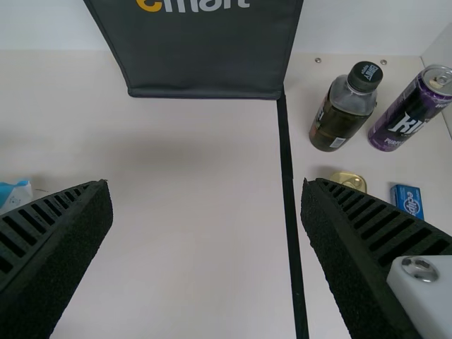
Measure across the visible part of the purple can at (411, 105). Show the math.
Actual span ≈ 5.5 cm
Opposite edges: (401, 94), (426, 123)
Span in the image = √((426 - 401)² + (123 - 94)²) = 38 px
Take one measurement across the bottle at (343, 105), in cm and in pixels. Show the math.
Actual span ≈ 6.7 cm
Opposite edges: (325, 96), (368, 117)
Span in the image = √((368 - 325)² + (117 - 96)²) = 48 px
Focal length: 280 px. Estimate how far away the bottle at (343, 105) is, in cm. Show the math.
Depth = focal length · actual span / span in the image = 280 · 6.7 / 48 = 39.1 cm
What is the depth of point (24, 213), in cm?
8.5
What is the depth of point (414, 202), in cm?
42.9
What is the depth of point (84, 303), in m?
0.391
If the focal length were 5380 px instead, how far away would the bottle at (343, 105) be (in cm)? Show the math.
Depth = focal length · actual span / span in the image = 5380 · 6.7 / 48 = 751.0 cm
